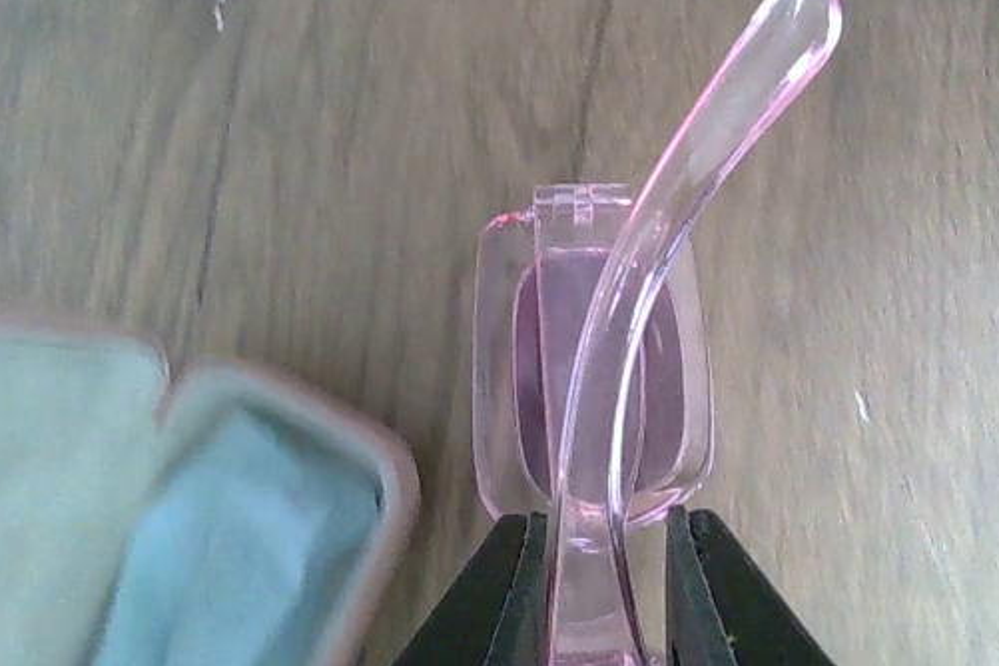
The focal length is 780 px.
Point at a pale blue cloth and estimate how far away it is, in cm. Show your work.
Location: (246, 547)
Edge pixels: (124, 564), (310, 654)
Apparent span = √((310 - 124)² + (654 - 564)²) = 207 px
True span ≈ 5.3 cm
Distance from the camera = focal length · true span / apparent span = 780 · 5.3 / 207 = 20.0 cm
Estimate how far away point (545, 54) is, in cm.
20.4
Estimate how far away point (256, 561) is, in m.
0.184
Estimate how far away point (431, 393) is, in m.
0.200
